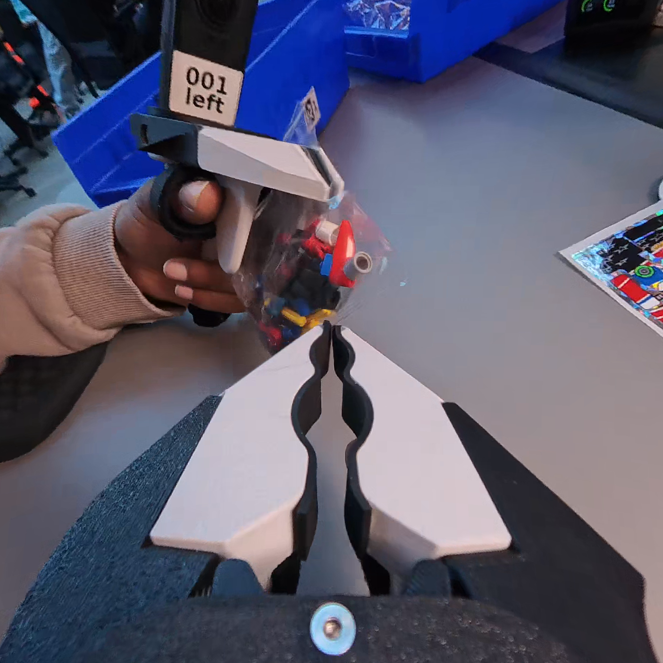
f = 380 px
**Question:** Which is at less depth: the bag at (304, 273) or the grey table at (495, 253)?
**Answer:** the bag

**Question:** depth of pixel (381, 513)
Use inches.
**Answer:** 2.6 inches

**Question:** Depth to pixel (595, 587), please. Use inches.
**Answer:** 2.1 inches

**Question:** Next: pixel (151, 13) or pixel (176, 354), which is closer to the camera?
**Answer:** pixel (176, 354)

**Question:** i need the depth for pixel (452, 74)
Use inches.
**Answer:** 17.6 inches

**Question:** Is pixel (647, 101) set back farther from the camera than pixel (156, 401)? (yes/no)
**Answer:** yes

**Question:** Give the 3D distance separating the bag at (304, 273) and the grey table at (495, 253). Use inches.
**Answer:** 6.1 inches

